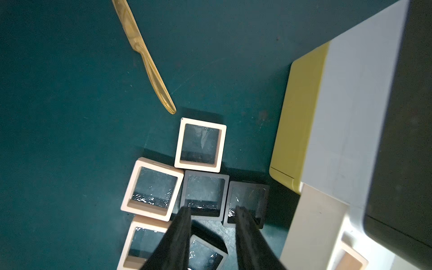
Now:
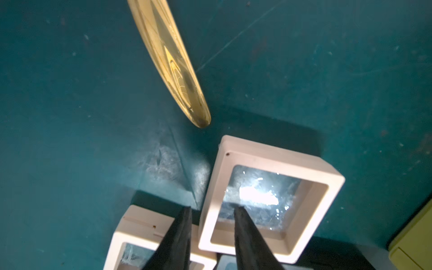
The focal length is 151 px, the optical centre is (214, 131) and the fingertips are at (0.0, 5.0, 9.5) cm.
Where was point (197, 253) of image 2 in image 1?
[173, 169]
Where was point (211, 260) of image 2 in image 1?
[180, 173]
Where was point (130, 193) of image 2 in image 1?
[141, 150]
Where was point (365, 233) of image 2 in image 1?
[256, 164]
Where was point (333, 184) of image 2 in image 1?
[223, 129]
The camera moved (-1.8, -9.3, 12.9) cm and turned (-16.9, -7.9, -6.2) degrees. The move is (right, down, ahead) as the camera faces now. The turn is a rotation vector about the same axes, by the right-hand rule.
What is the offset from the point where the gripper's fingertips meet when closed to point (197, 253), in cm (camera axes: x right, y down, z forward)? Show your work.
In image 1: (173, 169)
Lens distortion: small
With the camera's turn undone = (173, 169) rotated by (16.9, 7.9, 6.2) degrees = (194, 120)
Parallax in y = 120 - 253 = -133 px
Pixels from centre = 120 - 131 = -11 px
Depth = (focal length * move down - pixels from centre * move ahead) / parallax = (151 * (-9.3) - (-11) * 12.9) / (-133) = (-1404.3 - (-141.9)) / (-133) = -1262.4 / (-133) = 9.5 cm
Right of the camera: about -1.1 cm
Down from the camera: about 7.1 cm
Offset = (right, down, depth) - fingertips = (-1.1, 7.1, 9.5) - (0.0, 5.0, 9.5) = (-1.1, 2.1, 0.0) cm
Between the fingers? no
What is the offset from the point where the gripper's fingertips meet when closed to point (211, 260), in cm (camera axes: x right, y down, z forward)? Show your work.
In image 1: (180, 173)
Lens distortion: small
With the camera's turn undone = (180, 173) rotated by (16.9, 7.9, 6.2) degrees = (200, 124)
Parallax in y = 124 - 260 = -136 px
Pixels from centre = 124 - 131 = -7 px
Depth = (focal length * move down - pixels from centre * move ahead) / parallax = (151 * (-9.3) - (-7) * 12.9) / (-136) = (-1404.3 - (-90.3)) / (-136) = -1314 / (-136) = 9.7 cm
Right of the camera: about -0.2 cm
Down from the camera: about 7.8 cm
Offset = (right, down, depth) - fingertips = (-0.2, 7.8, 9.7) - (0.0, 5.0, 9.5) = (-0.2, 2.8, 0.2) cm
Between the fingers? no
